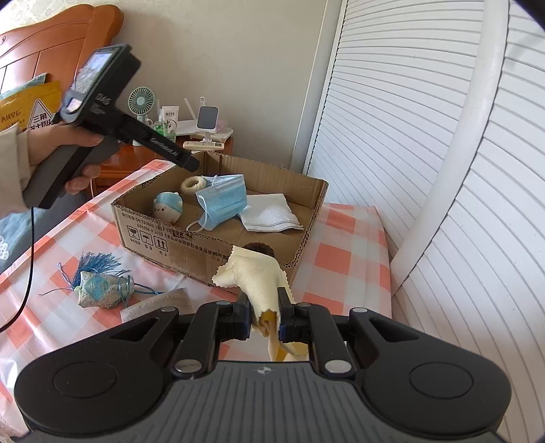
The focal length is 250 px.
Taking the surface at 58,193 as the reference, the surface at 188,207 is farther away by 0.227 metres.
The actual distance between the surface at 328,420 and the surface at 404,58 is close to 0.622 metres.
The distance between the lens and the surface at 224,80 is 0.864 metres.
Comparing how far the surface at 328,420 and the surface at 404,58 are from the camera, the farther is the surface at 404,58.
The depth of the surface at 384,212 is 0.508 metres.
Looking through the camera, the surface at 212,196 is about 0.379 metres away.
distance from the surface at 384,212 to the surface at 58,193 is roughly 0.565 metres
